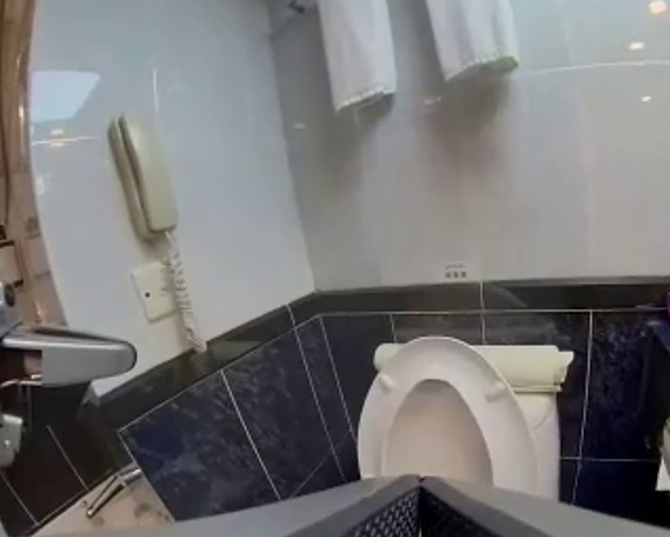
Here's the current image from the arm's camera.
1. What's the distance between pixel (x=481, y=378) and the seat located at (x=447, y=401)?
~8.2 cm
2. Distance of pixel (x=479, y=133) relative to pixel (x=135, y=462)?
Close to 86.7 cm.
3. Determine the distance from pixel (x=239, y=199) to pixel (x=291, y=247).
Around 18.7 cm.
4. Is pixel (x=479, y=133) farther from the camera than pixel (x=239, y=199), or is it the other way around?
Pixel (x=239, y=199), I'd say.
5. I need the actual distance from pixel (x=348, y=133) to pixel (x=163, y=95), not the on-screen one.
39.5 cm or so.
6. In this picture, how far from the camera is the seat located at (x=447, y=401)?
It's about 50.0 cm away.
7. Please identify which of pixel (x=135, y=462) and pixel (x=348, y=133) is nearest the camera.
Pretty sure it's pixel (x=135, y=462).
